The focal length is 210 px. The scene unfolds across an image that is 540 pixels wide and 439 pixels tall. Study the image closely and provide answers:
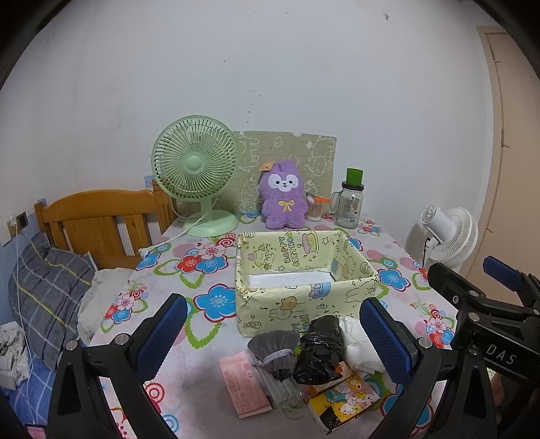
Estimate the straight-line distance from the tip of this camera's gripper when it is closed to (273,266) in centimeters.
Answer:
26.2

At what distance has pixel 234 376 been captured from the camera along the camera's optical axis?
0.212 meters

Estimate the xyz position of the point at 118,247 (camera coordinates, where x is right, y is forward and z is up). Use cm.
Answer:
(-66.8, 72.1, -4.6)

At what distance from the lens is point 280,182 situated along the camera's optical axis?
0.605 m

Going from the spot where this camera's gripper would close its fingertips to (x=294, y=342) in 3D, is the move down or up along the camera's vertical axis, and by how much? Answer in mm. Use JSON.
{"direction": "down", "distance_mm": 89}

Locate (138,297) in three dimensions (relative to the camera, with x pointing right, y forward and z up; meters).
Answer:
(-0.255, 0.325, -0.117)

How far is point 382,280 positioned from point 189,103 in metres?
0.751

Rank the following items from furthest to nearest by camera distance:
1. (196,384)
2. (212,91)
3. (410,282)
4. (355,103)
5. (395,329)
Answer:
(355,103) > (212,91) > (410,282) > (196,384) > (395,329)

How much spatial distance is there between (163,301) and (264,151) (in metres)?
0.536

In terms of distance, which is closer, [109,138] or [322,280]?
[322,280]

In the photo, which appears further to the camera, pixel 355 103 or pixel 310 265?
pixel 355 103

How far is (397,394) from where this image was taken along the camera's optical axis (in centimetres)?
17.5

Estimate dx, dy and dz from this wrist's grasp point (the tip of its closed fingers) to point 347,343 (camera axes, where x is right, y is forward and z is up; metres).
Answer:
(0.094, 0.093, -0.099)

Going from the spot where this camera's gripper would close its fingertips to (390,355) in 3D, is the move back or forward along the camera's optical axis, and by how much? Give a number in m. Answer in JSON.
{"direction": "back", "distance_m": 0.064}

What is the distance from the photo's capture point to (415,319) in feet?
0.950

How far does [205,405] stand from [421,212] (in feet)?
3.401

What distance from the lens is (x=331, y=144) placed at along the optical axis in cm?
64.4

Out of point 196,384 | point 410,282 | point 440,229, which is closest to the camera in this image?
point 196,384

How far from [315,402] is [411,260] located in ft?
1.501

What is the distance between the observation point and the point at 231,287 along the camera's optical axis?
0.380 m

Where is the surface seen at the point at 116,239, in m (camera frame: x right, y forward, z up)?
(-0.664, 0.702, -0.012)

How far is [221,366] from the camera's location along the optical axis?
8.91 inches

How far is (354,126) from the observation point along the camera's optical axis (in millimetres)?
617

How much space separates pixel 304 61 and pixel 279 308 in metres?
0.721

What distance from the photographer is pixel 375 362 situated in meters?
0.197

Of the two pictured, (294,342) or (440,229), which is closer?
(294,342)

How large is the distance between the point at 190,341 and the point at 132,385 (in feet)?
0.846
